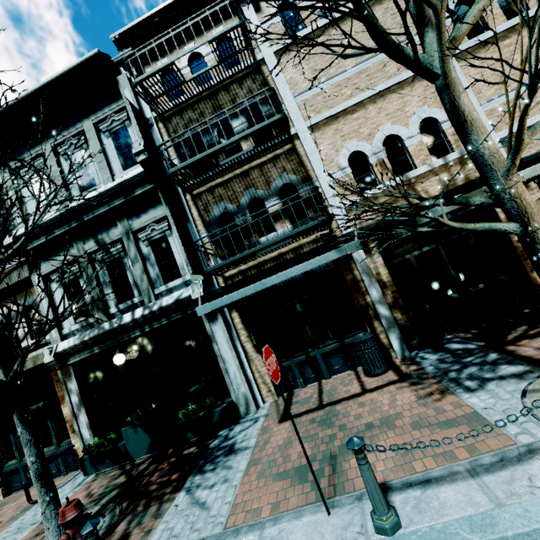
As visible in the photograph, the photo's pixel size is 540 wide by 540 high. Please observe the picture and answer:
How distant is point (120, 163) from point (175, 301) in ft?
15.6

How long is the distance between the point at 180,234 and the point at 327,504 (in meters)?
6.10

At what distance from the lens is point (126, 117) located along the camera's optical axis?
27.3 feet

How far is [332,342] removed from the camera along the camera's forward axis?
737 centimetres

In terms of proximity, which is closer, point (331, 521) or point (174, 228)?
point (331, 521)

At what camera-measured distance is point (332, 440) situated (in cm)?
454

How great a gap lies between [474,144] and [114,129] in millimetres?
9464

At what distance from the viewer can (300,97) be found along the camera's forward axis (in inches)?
301

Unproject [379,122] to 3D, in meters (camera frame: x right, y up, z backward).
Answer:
(2.94, 3.96, -7.26)

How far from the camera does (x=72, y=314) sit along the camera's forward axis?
5.79 m

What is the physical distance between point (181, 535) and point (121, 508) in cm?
215

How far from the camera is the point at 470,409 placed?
3.91m

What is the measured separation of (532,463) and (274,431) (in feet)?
13.6

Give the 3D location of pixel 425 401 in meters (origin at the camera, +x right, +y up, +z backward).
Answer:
(2.64, -2.22, -4.57)

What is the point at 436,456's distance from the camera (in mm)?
3354

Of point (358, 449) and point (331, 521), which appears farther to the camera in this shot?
point (331, 521)

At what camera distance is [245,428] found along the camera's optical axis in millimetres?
6305

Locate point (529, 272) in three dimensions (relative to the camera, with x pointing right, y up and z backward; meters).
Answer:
(6.26, -0.05, -6.52)

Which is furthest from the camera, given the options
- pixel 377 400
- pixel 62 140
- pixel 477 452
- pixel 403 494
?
pixel 62 140

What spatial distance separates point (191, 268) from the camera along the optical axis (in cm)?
678

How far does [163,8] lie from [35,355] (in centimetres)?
1156

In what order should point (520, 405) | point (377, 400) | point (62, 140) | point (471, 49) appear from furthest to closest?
point (62, 140)
point (471, 49)
point (377, 400)
point (520, 405)
